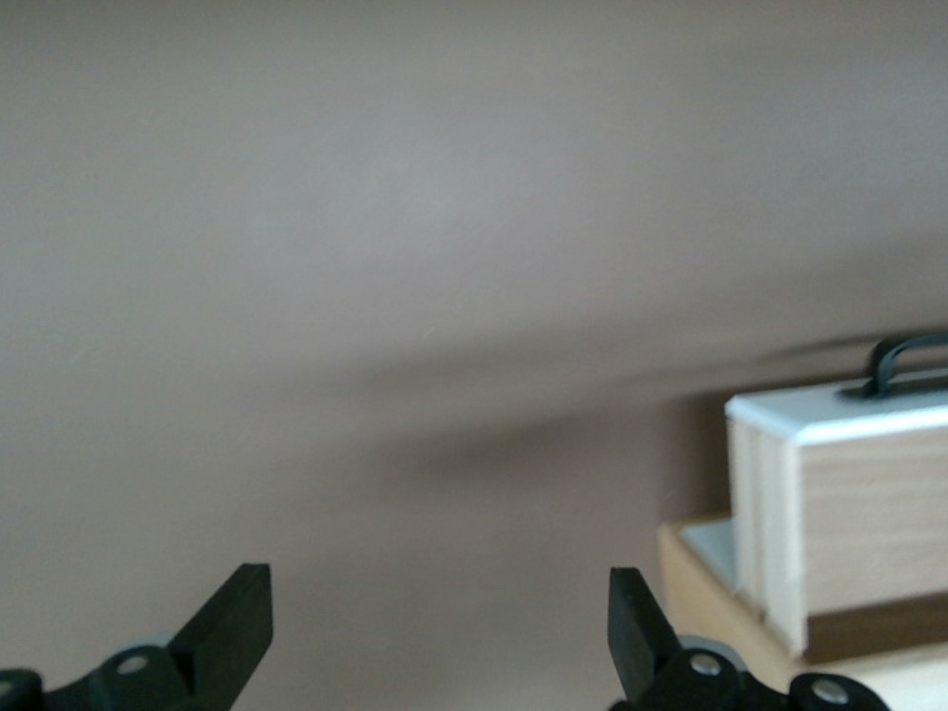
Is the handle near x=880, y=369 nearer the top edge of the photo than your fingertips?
yes
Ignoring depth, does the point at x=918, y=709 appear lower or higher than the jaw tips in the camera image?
lower
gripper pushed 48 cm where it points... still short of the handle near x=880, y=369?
no
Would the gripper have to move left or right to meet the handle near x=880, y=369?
right
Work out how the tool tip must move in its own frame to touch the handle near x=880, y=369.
right 27.4 cm, up 3.9 cm and forward 21.5 cm
